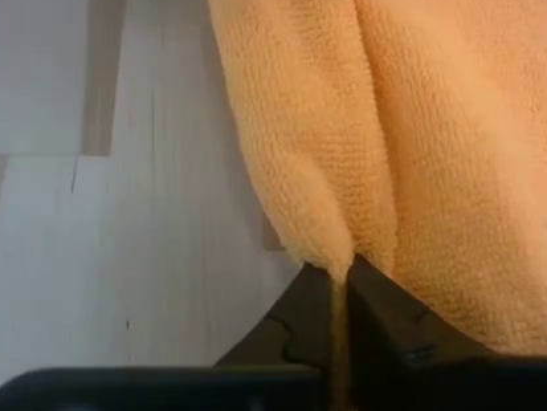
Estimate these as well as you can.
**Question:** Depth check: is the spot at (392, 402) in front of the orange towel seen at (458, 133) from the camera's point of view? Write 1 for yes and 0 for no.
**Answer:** 1

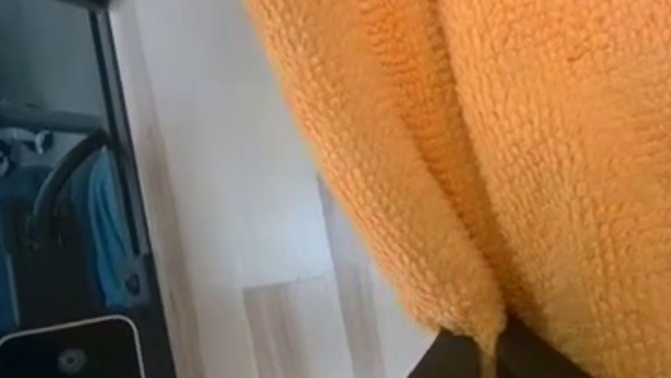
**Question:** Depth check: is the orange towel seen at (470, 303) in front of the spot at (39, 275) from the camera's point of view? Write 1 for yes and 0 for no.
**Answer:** 1

